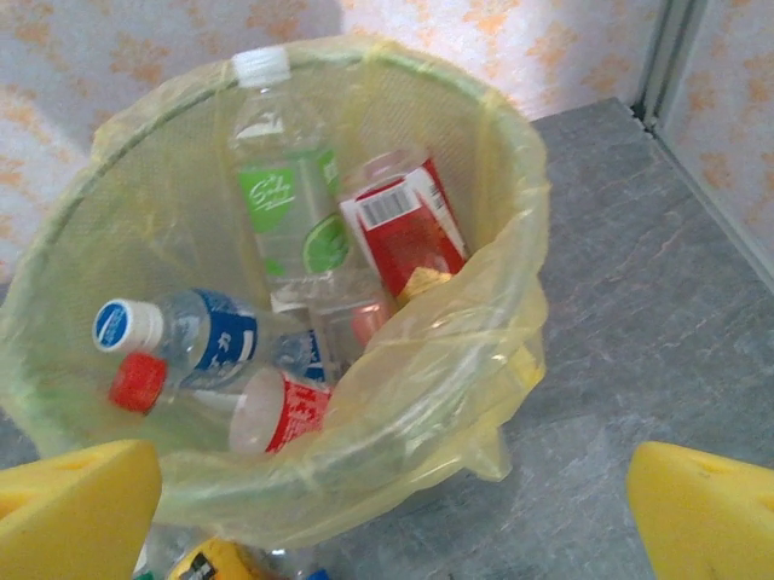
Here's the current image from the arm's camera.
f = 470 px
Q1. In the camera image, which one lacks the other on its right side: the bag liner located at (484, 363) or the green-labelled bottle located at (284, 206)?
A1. The bag liner.

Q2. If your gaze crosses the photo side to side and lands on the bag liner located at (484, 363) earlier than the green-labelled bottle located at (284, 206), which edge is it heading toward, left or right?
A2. Left.

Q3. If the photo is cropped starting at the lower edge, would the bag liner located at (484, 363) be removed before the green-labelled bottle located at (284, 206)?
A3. Yes.

